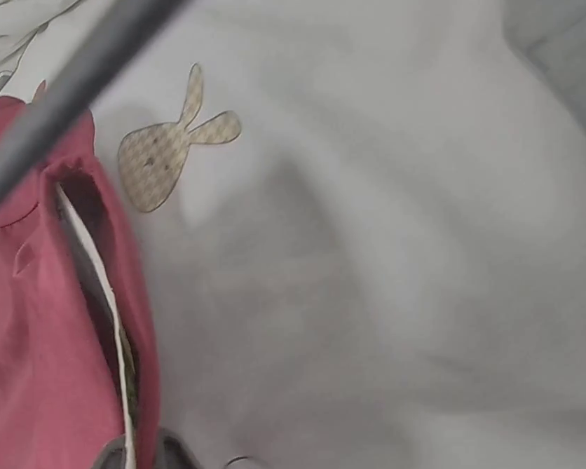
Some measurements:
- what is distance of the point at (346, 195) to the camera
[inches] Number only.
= 5.8
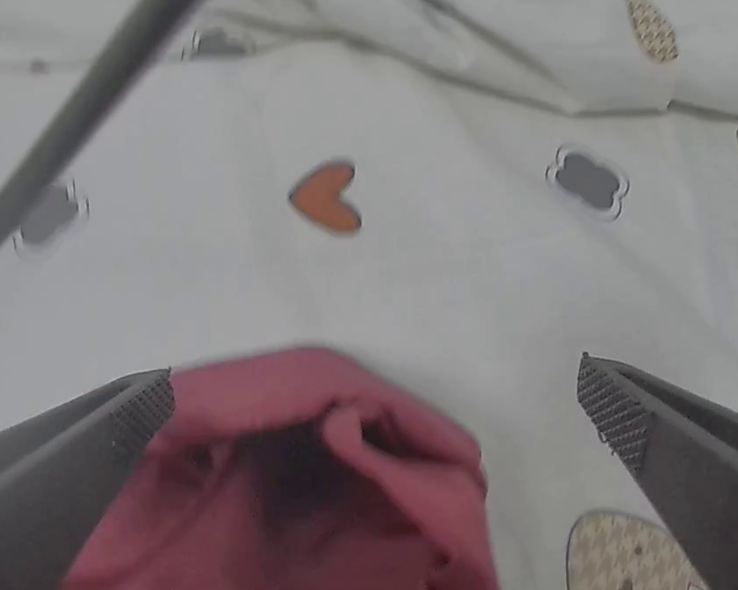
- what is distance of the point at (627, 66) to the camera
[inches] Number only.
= 8.2
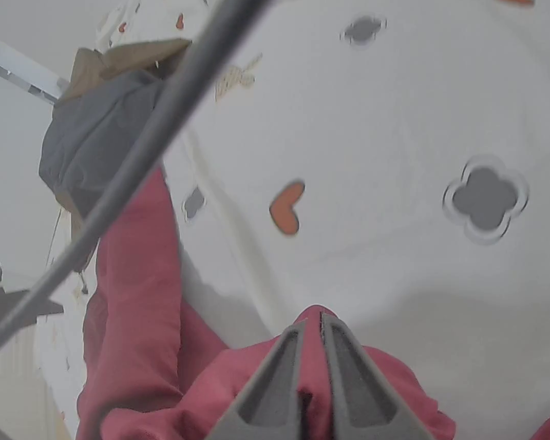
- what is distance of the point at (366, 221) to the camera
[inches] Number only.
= 6.6
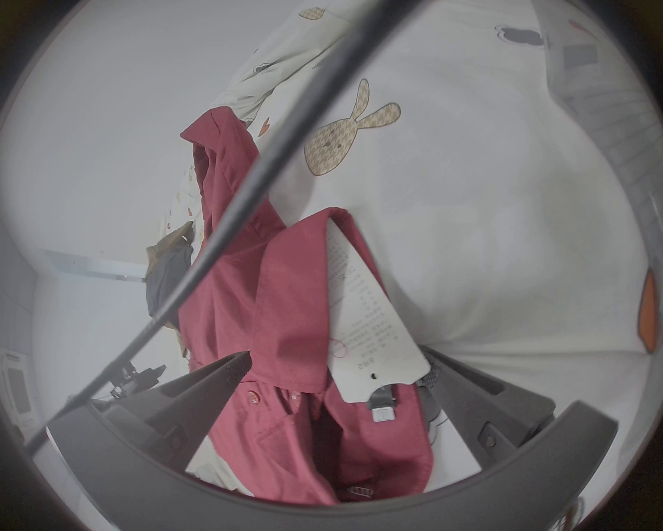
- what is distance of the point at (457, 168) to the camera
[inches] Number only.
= 2.5
